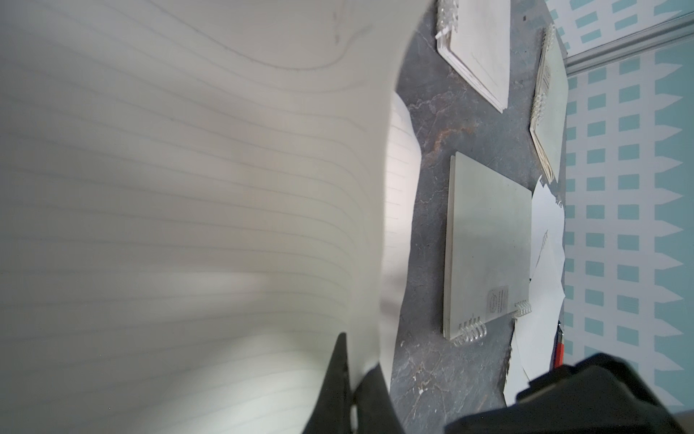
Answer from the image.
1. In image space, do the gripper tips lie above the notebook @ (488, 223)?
No.
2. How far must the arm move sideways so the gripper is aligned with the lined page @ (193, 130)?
About 2.3 inches to the left, I think.
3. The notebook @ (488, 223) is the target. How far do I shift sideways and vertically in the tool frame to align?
It's 5.7 inches to the right and 1.5 inches down in the gripper's frame.
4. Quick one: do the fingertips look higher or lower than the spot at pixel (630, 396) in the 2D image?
In the 2D image, the fingertips appear higher than the spot at pixel (630, 396).
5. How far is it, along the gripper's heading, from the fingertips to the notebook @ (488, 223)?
6.3 inches from the fingertips.
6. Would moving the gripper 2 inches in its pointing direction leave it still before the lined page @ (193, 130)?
No
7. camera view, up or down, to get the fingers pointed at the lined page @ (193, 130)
Up, as the camera sees it.
